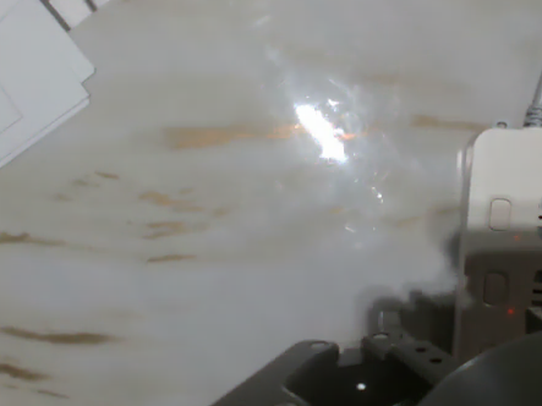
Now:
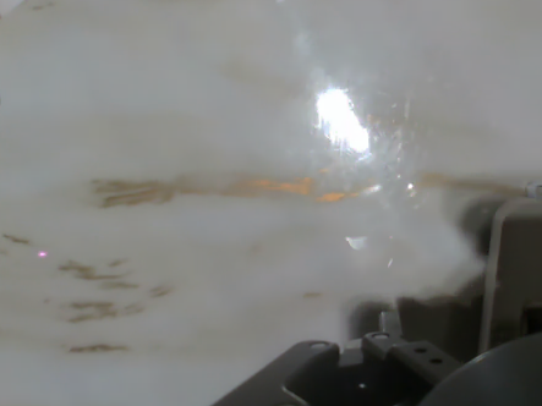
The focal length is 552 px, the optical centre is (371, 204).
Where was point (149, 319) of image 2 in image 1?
[210, 234]
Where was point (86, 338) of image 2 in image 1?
[161, 250]
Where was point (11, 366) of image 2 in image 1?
[101, 274]
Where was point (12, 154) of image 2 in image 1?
[105, 110]
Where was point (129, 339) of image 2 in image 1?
[194, 249]
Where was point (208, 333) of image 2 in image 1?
[255, 242]
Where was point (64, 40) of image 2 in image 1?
[145, 25]
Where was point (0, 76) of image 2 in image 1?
[95, 51]
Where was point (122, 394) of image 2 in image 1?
[189, 292]
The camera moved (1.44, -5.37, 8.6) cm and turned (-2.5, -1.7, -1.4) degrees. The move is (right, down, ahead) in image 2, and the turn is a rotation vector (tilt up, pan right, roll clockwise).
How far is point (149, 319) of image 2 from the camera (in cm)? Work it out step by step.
In image 1: (210, 234)
Lens distortion: small
Corrected for the turn = (210, 234) rotated by (2.5, 1.7, 1.4) degrees = (227, 206)
Parallax in y = 206 - 319 = -113 px
Pixels from centre = 206 - 204 = 2 px
Depth = (focal length · move down - pixels from centre · move ahead) / parallax = (552 · (-5.37) - 2 · 8.6) / (-113) = (-2964.24 - 17.2) / (-113) = -2981.44 / (-113) = 26.4 cm
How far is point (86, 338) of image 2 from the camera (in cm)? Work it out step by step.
In image 1: (161, 250)
Lens distortion: small
Corrected for the turn = (161, 250) rotated by (2.5, 1.7, 1.4) degrees = (179, 221)
Parallax in y = 221 - 338 = -117 px
Pixels from centre = 221 - 204 = 17 px
Depth = (focal length · move down - pixels from centre · move ahead) / parallax = (552 · (-5.37) - 17 · 8.6) / (-117) = (-2964.24 - 146.2) / (-117) = -3110.44 / (-117) = 26.6 cm
